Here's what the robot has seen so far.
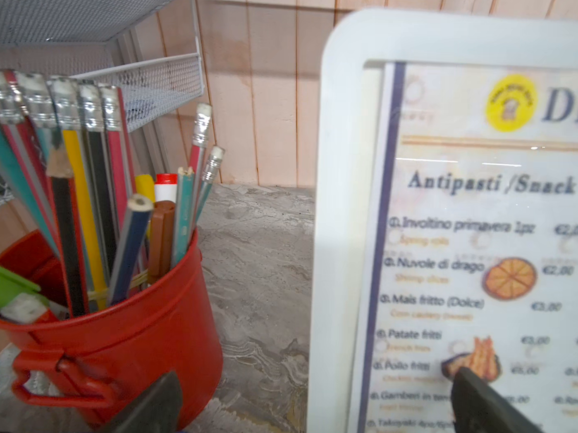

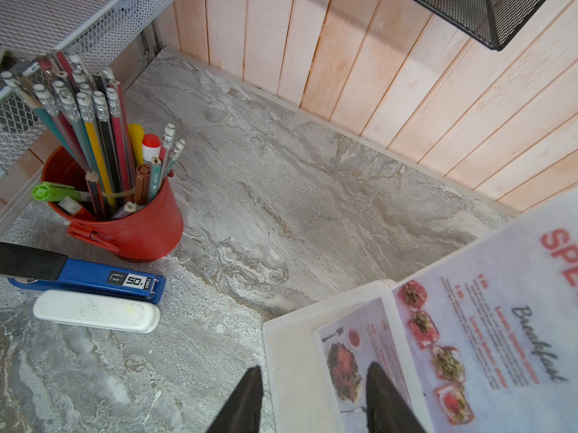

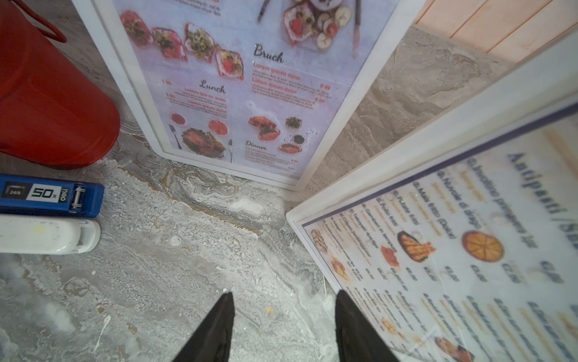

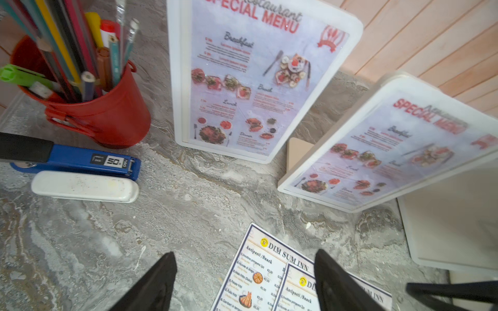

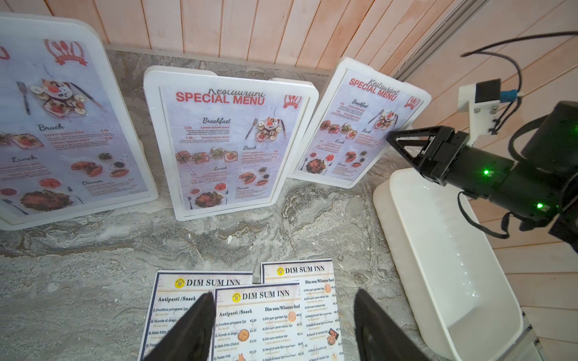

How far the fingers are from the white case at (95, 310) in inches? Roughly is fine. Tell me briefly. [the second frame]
My estimate: 11 inches.
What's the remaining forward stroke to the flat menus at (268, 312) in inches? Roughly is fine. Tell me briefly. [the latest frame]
5 inches from the fingertips.
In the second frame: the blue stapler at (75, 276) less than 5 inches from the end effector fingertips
No
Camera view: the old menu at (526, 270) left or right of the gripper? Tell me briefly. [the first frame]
I'm going with right.
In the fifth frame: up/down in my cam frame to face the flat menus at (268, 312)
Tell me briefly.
Shift down.
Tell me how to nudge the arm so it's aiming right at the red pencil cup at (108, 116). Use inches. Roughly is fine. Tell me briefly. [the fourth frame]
Approximately 6 inches to the left and 2 inches up.
